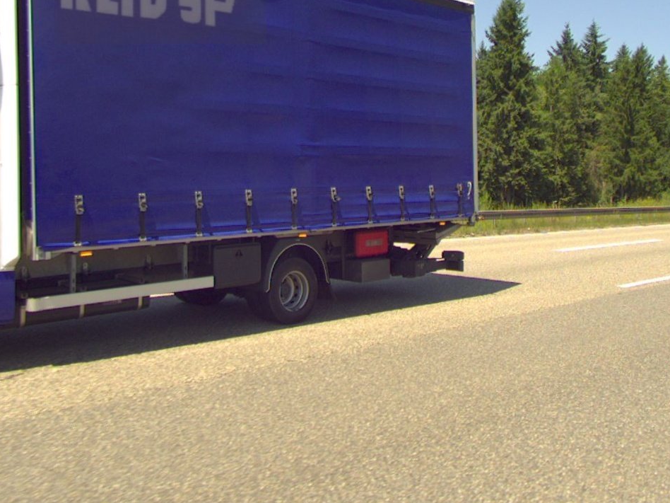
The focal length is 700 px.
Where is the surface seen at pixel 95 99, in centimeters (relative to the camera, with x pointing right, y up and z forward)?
(-205, 125, 580)

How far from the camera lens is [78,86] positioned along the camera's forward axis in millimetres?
5991

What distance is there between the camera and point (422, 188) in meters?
9.06

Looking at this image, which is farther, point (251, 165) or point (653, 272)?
point (653, 272)

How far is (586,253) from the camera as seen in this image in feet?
54.9

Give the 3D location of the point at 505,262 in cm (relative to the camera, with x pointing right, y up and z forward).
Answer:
(342, -20, 1454)

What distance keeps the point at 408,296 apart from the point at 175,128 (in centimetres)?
468

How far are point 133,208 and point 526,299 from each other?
5.70 meters

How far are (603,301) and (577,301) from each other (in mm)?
366

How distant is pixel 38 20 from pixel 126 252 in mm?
2065

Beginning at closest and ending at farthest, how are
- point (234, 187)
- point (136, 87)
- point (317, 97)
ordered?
point (136, 87)
point (234, 187)
point (317, 97)

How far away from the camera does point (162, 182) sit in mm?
6326

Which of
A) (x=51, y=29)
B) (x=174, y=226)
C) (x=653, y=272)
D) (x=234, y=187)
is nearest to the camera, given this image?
(x=51, y=29)

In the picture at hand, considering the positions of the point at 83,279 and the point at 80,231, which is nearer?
the point at 80,231

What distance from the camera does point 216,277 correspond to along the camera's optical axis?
6.92m

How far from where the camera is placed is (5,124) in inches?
221

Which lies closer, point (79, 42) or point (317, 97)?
point (79, 42)

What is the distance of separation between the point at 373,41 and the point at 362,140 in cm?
117

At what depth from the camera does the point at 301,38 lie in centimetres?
745

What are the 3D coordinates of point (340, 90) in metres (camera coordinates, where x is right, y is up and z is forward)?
(0.06, 1.76, 7.91)

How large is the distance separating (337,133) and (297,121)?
583 millimetres

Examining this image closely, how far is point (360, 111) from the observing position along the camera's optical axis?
814 centimetres

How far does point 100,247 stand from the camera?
5985 mm
